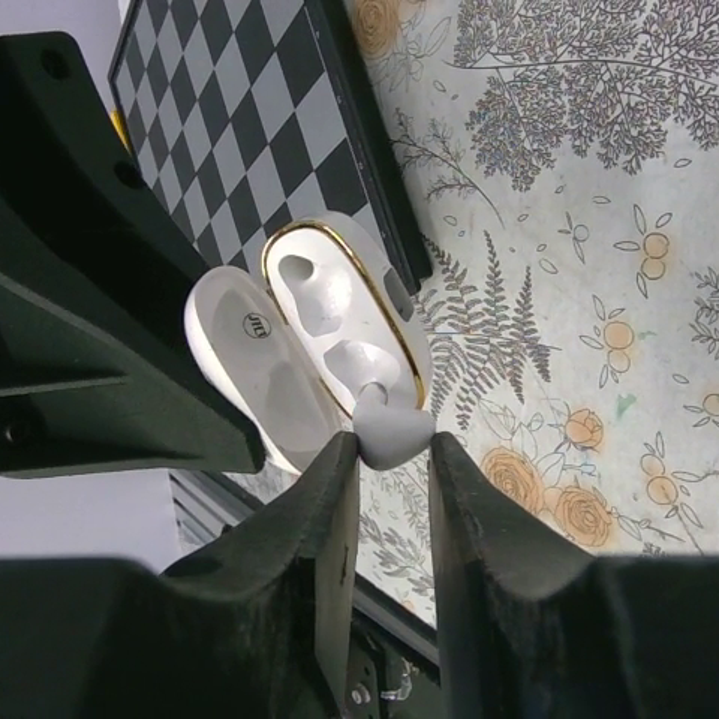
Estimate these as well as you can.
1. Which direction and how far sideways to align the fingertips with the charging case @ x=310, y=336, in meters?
Measured sideways from the fingers, the position of the charging case @ x=310, y=336 is 0.019 meters to the left.
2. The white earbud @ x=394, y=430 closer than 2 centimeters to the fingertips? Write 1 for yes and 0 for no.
1
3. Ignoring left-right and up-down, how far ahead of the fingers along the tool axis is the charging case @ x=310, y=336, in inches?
The approach depth from the fingertips to the charging case @ x=310, y=336 is about 0.8 inches.
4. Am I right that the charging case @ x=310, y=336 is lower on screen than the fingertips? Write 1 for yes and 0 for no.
0.
